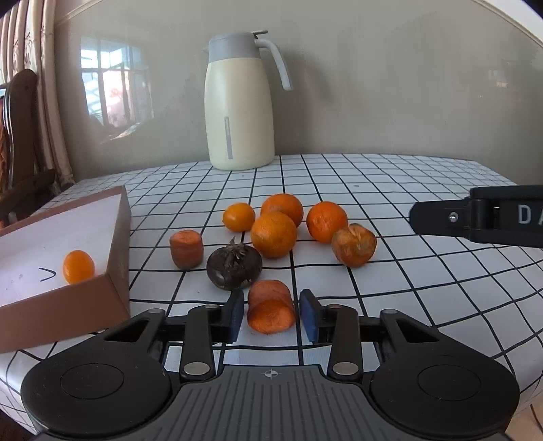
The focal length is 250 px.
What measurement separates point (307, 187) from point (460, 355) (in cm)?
33.4

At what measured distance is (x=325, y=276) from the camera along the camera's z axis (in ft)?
0.648

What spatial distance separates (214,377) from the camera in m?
0.058

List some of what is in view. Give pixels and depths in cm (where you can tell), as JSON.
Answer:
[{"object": "brown box", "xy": [118, 244]}, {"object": "checked table", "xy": [373, 189], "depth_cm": 35.3}, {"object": "carrot chunk", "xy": [270, 306], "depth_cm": 14.3}]

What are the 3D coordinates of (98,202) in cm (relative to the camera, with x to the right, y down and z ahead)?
(-23.5, -4.4, 28.4)

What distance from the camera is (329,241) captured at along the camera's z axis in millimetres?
228

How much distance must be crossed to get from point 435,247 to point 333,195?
15.8 centimetres

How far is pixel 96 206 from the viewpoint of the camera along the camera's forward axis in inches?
11.17

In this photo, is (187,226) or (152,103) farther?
(152,103)

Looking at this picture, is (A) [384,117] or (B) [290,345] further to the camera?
(A) [384,117]

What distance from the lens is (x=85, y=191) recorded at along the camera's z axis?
464mm

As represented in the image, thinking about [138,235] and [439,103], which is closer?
[138,235]

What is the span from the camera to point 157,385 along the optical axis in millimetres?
51

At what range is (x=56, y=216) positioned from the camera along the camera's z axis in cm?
25.8

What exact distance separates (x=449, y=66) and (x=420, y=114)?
188 millimetres

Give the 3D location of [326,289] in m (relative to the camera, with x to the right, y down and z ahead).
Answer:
(0.041, 0.041, 0.184)

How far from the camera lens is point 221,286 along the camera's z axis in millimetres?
182

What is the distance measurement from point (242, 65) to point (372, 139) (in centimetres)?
35.4
